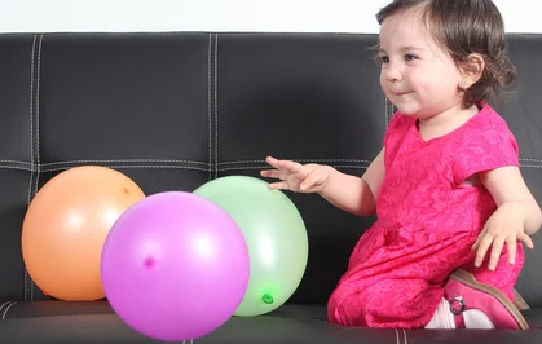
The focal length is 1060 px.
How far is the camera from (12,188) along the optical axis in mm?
2421

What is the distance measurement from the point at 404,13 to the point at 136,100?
697 mm

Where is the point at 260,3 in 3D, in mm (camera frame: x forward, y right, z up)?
(2970, -29, 475)

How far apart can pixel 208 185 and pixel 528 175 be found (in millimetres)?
741

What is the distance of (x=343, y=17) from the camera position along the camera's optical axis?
2.97 metres

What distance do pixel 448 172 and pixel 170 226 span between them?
1.97 ft

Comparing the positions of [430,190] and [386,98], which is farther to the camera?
[386,98]

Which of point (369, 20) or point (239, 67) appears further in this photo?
point (369, 20)

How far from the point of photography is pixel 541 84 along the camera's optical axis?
241 cm

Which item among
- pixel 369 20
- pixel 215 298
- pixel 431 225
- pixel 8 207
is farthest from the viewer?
pixel 369 20

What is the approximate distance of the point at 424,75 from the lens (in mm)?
2039

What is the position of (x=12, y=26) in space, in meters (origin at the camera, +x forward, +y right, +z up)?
(3.00, -0.74, 0.41)

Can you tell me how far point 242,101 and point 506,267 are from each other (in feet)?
2.46

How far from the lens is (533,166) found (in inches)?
94.3

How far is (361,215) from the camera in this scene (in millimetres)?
2305

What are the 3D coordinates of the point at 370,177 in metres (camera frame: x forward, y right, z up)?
(2.28, 0.21, -0.01)

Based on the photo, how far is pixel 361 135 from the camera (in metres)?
2.42

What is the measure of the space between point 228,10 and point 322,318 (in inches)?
46.2

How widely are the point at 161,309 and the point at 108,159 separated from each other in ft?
2.63

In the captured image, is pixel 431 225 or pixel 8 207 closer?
pixel 431 225

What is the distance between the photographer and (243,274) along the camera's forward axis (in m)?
1.80

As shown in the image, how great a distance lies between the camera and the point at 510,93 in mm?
2380

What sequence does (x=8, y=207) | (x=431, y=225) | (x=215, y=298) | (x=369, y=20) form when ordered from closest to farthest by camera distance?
(x=215, y=298) → (x=431, y=225) → (x=8, y=207) → (x=369, y=20)
